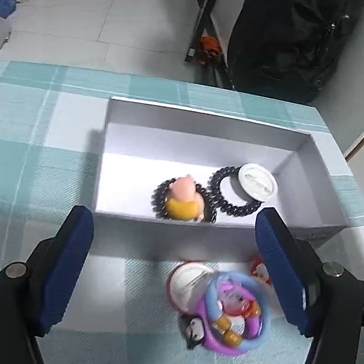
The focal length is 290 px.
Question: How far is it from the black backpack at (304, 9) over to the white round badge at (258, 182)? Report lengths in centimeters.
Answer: Roughly 35.9 cm.

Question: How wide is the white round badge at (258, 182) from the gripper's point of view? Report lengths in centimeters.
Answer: Roughly 4.1 cm.

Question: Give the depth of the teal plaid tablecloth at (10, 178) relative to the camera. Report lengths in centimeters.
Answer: Roughly 20.3 cm.

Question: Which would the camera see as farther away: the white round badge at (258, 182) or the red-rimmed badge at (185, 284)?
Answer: The white round badge.

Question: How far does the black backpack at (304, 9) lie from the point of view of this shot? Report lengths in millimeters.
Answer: Roughly 434 mm.

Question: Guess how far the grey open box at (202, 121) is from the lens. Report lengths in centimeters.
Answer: Roughly 23.0 cm.

